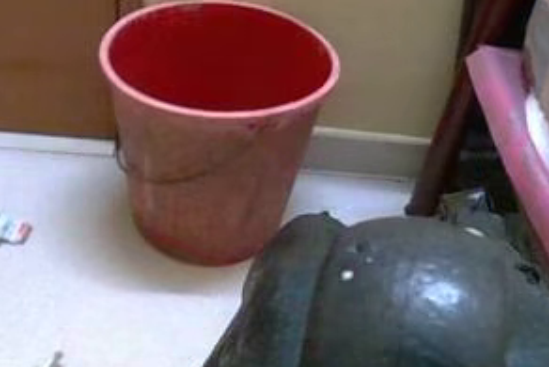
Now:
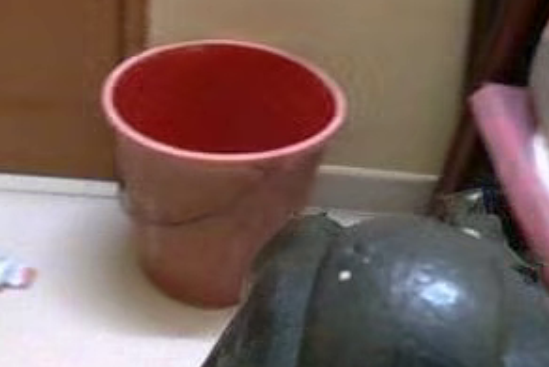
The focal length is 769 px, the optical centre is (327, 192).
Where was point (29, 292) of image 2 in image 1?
[26, 247]
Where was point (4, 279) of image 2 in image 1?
[1, 235]
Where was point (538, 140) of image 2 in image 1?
[530, 101]
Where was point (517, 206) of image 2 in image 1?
[509, 168]
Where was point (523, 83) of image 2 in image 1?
[518, 44]
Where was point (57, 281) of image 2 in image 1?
[54, 237]
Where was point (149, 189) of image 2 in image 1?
[144, 146]
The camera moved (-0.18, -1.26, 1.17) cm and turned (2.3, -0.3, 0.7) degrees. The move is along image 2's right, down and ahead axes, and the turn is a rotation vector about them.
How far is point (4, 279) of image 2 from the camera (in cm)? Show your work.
Match in image 1: (1, 235)
Lens distortion: small
With the camera's turn undone = (1, 235) rotated by (-2.3, 0.3, -0.7) degrees = (5, 270)
Parallax in y = 270 - 279 = -9 px, too small to triangulate
Estimated depth: about 104.8 cm
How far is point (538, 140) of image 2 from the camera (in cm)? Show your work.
Match in image 1: (530, 101)
Lens distortion: small
With the camera's turn undone = (530, 101) rotated by (-2.3, 0.3, -0.7) degrees = (533, 130)
Parallax in y = 130 - 140 = -10 px
Pixels from centre = 130 - 192 = -62 px
Depth = (focal length * move down - pixels from centre * move ahead) / parallax = (769 * (-1.26) - (-62) * 1.17) / (-10) = (-968.94 - (-72.54)) / (-10) = -896.4 / (-10) = 89.6 cm
